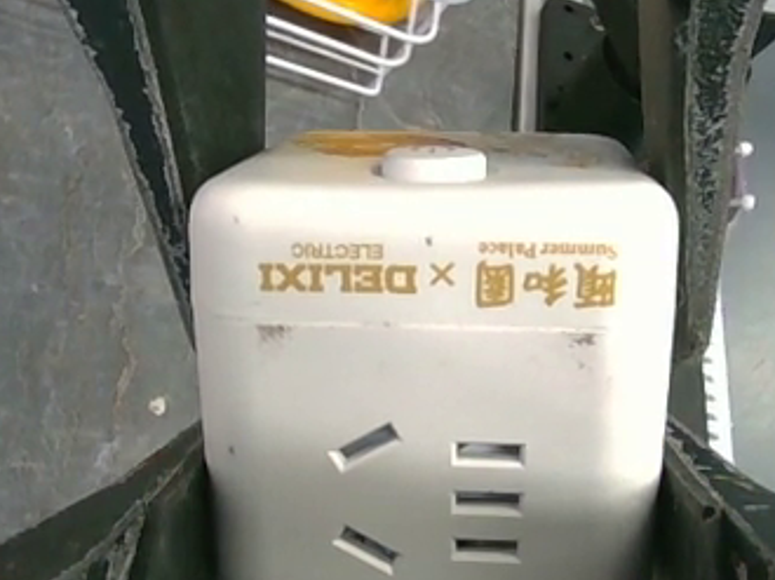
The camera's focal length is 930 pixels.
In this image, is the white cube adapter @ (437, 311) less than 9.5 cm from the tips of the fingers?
yep
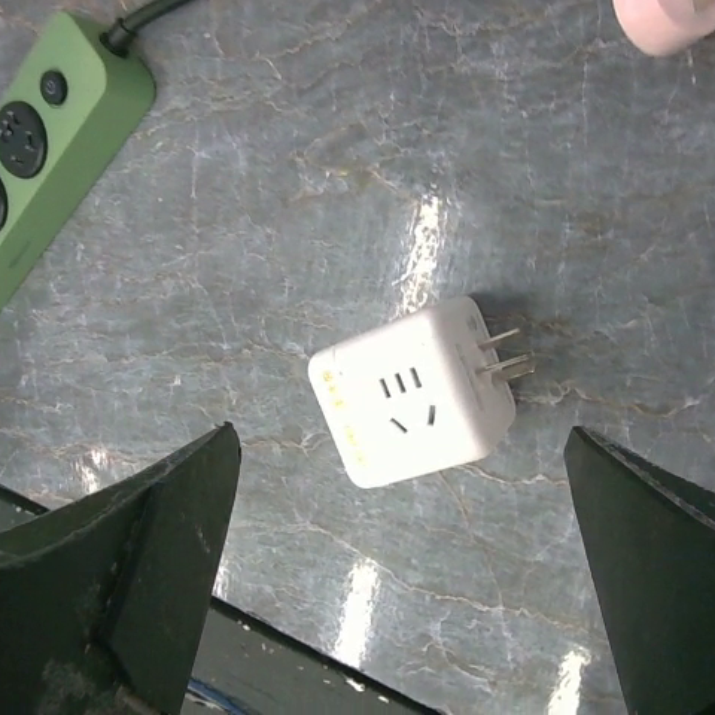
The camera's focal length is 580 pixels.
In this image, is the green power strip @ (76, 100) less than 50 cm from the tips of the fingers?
yep
